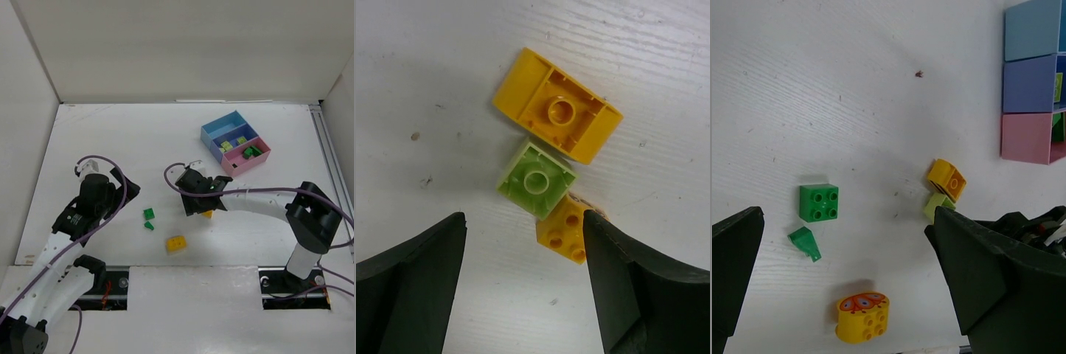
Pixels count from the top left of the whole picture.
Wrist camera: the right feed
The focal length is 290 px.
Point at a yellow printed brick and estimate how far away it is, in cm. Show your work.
Pixel: (863, 318)
Edge pixels: (837, 317), (889, 317)
Size in the image = 889 - 837 = 52 px
Real size ≈ 5.7 cm
Depth = focal length · real size / size in the image = 290 · 5.7 / 52 = 31.8 cm
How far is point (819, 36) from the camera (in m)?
0.26
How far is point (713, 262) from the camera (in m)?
0.10
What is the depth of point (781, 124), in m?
0.25
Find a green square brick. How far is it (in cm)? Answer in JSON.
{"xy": [818, 202], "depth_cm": 26.0}
